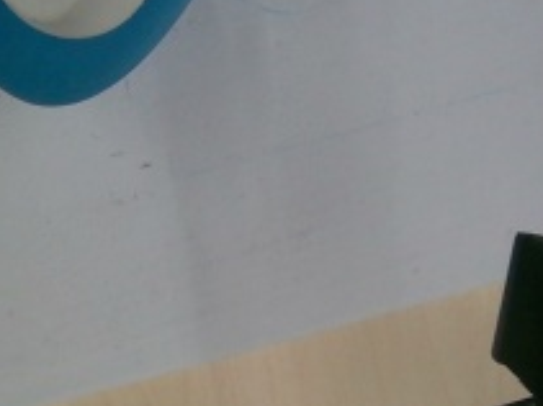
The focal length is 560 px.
Estimate the distance from the camera to pixel column 292, row 21. Measure in cm. Roughly is fine. Don't use digits.

Thirty-one centimetres

Which is nearer to us in this shot, pixel column 109, row 386 or pixel column 400, row 327?

Pixel column 109, row 386

What's the range from the camera to pixel column 204, row 222, in cm? Roughly is fine. Don't use digits.

Thirty-two centimetres

What's the depth of pixel column 230, row 379 in this frame, in cm? Roughly is fine. Don't use digits.

Thirty-five centimetres

